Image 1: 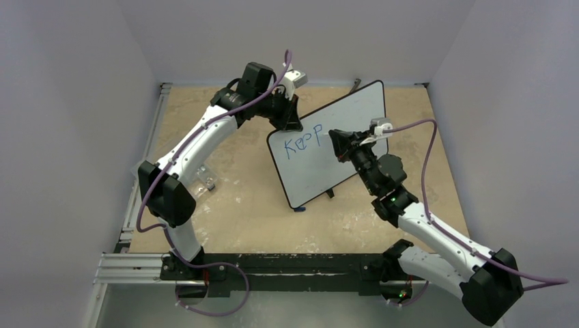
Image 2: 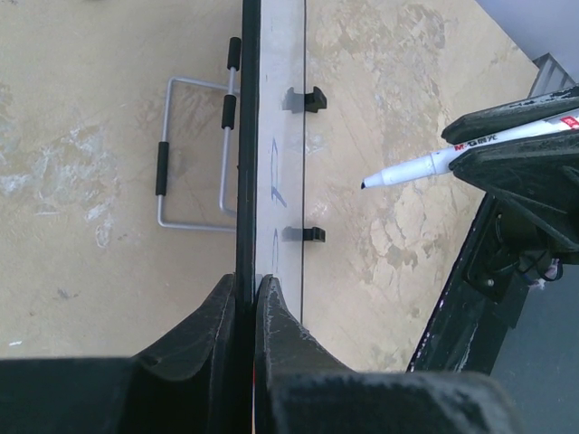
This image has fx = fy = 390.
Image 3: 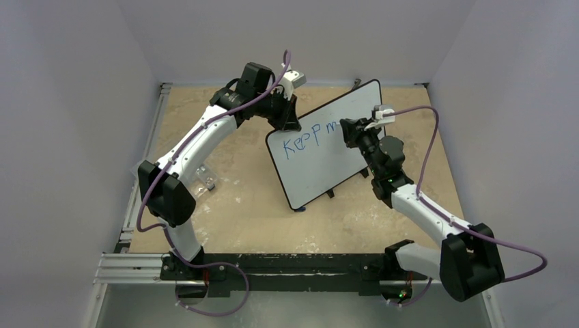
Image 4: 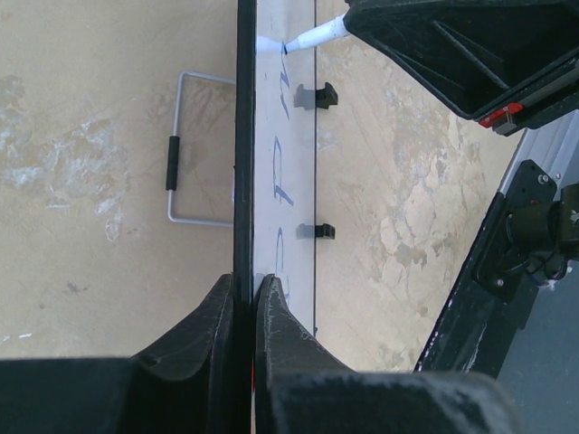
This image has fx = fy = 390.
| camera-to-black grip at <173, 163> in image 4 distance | 373 millimetres |
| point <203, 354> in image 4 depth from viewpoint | 75 millimetres |
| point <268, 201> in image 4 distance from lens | 140 millimetres |
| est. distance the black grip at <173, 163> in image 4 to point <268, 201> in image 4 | 260 millimetres |
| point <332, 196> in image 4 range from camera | 446 millimetres |
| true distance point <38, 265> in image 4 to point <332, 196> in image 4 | 300 millimetres |
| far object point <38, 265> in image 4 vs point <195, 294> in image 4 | Point <195, 294> in image 4 |
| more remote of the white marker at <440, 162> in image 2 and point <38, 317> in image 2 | Point <38, 317> in image 2 |
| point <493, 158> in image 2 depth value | 142 millimetres |
